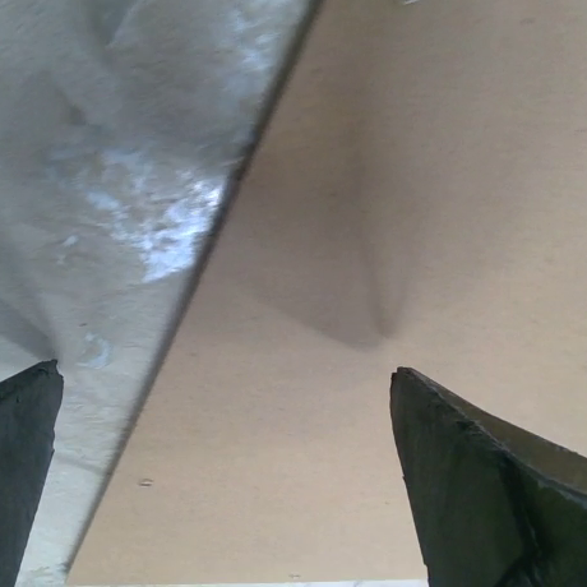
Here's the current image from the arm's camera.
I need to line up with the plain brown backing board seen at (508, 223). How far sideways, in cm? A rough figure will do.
7 centimeters to the right

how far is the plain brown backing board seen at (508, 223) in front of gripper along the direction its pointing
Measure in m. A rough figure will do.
0.02 meters

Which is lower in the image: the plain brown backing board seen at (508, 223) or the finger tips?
the finger tips

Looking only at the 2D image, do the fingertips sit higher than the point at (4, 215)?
no

